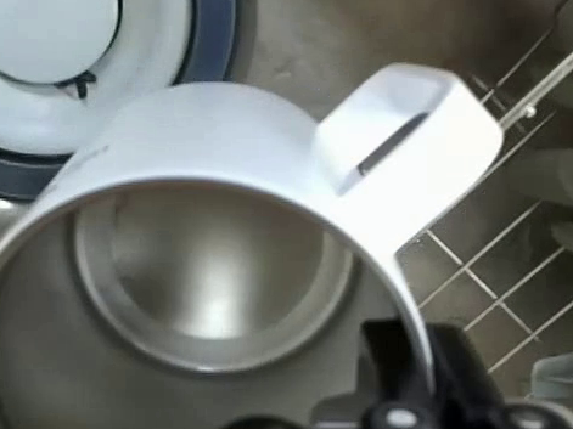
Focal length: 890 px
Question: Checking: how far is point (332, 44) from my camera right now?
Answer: 418 millimetres.

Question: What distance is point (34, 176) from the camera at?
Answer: 441 millimetres.

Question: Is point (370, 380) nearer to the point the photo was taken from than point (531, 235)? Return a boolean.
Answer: True

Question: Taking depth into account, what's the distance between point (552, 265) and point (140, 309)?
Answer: 227 millimetres.

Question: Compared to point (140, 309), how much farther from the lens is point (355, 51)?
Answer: 194 millimetres.

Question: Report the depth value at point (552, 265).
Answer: 393 millimetres.

